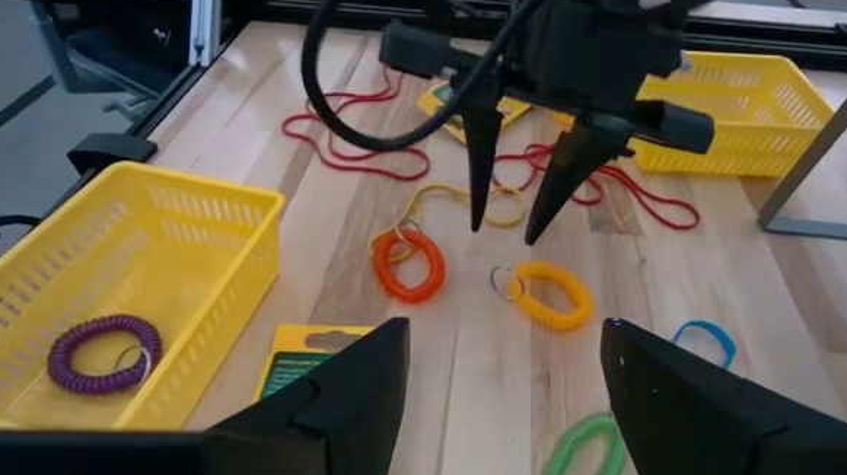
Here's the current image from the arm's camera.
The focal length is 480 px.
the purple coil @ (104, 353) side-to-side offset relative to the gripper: 8.2 inches to the left.
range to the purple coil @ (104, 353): 10.2 inches.
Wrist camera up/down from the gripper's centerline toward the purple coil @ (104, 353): Down.
